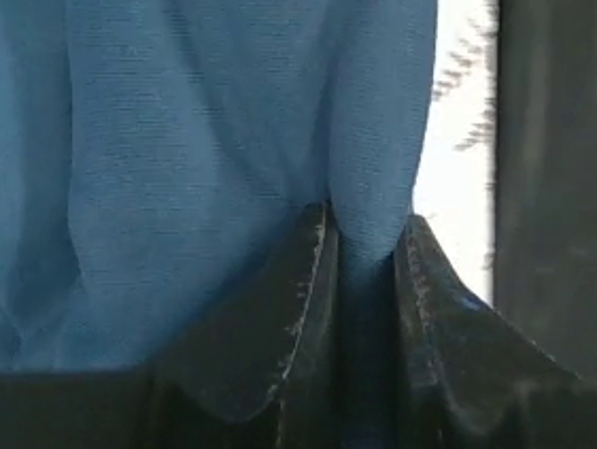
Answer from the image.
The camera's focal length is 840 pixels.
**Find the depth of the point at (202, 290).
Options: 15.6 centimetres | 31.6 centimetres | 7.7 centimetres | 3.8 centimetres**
15.6 centimetres

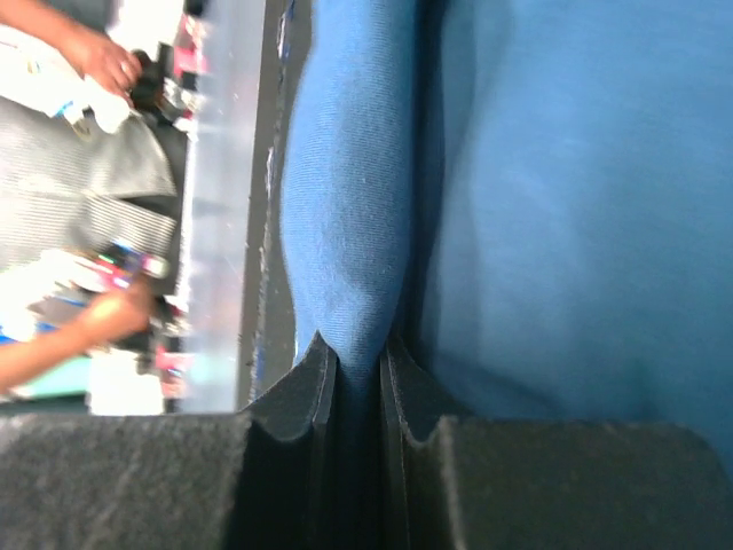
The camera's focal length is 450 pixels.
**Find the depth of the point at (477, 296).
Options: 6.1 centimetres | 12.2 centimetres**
12.2 centimetres

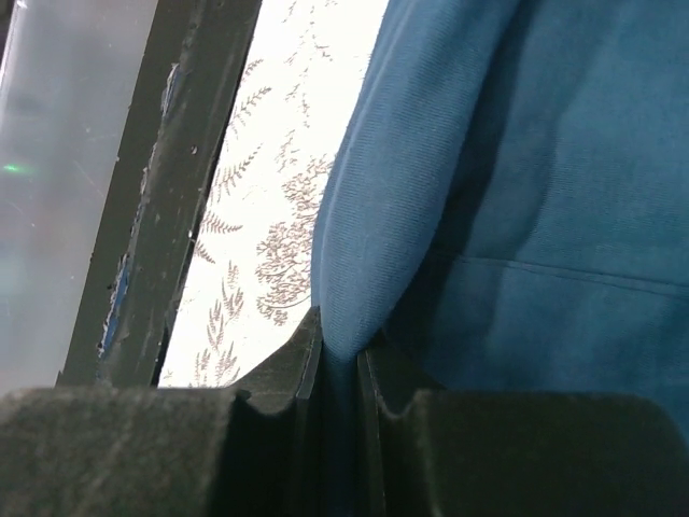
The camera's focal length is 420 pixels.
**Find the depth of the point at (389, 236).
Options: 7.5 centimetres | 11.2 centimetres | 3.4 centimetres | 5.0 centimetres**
11.2 centimetres

